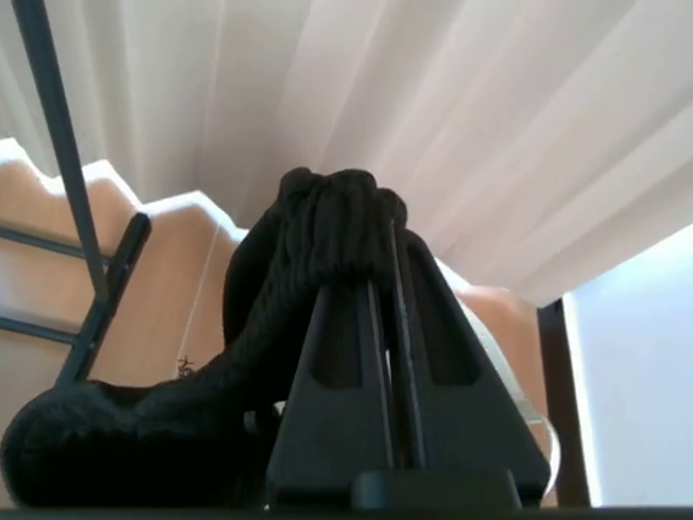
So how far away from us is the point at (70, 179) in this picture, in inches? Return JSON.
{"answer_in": 21.6}
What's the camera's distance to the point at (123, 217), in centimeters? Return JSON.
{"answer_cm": 97.8}
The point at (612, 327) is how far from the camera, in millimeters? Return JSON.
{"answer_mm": 980}
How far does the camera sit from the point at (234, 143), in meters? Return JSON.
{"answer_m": 0.859}
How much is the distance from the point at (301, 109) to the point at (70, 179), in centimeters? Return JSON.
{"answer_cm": 35.4}
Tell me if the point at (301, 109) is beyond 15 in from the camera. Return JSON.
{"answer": true}
